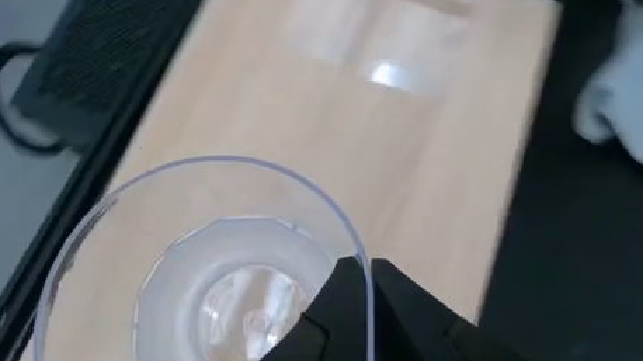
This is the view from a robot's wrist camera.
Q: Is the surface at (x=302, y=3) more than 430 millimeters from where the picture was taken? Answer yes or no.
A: No
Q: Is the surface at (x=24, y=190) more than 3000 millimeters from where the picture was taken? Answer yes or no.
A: No
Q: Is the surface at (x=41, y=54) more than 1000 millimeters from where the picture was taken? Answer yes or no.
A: No
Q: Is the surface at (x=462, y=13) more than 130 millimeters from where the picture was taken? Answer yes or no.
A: Yes
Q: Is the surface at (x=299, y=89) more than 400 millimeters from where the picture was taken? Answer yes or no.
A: No
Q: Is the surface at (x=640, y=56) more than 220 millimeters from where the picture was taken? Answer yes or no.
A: Yes
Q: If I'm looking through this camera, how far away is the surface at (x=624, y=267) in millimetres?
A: 371
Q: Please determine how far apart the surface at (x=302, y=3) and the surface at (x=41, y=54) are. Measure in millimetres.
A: 652
